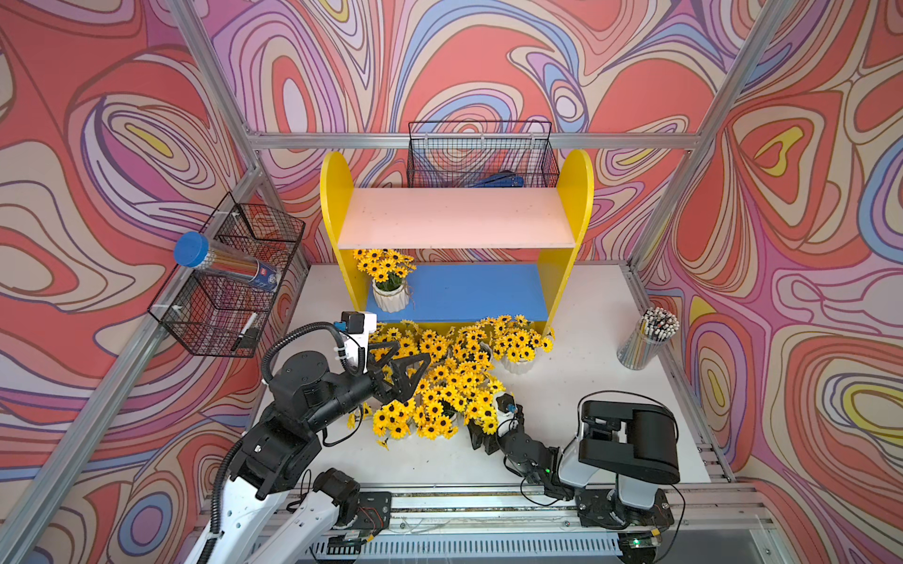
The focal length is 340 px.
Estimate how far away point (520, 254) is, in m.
1.243
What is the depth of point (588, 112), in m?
0.889
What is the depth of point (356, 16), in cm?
73.5
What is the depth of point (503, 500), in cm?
77.8
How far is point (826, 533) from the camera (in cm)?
62.9
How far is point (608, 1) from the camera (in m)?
0.725
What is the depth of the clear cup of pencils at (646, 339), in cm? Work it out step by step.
Endpoints: (621, 368), (670, 310)
True span ≈ 20.9 cm
Span in pixels = √((670 - 621)² + (368 - 310)²) = 76 px
Distance = focal length × true span / span in pixels = 340 × 20.9 / 76 = 93.5 cm
